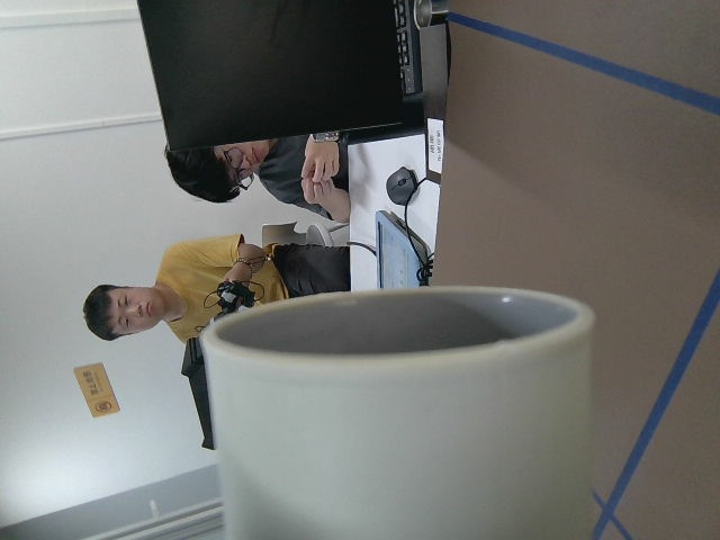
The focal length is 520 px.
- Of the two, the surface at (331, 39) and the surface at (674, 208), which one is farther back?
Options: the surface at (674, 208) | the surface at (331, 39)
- the surface at (331, 39)
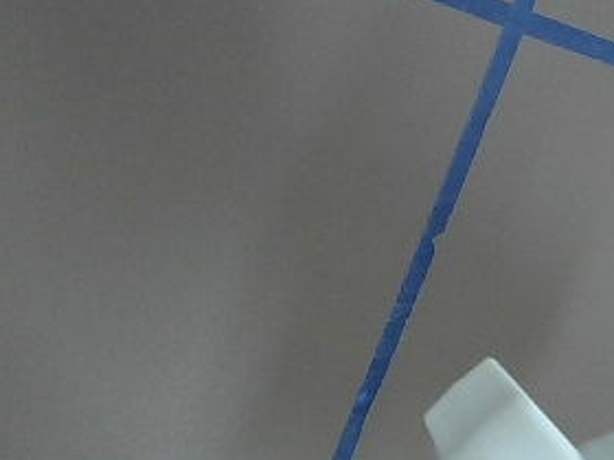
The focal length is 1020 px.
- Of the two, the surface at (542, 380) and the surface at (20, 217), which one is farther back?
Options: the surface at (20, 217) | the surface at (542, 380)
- the surface at (542, 380)
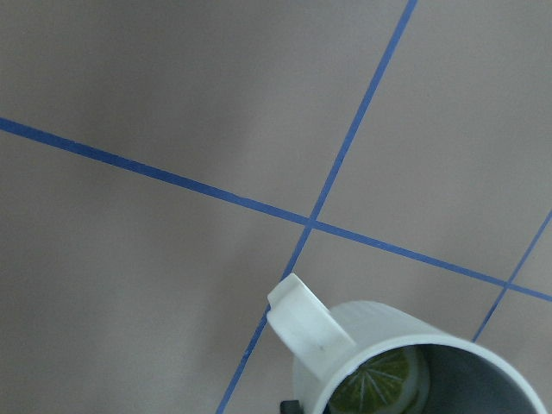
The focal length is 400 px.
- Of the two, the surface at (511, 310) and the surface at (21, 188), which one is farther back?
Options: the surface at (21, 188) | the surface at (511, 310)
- the surface at (511, 310)
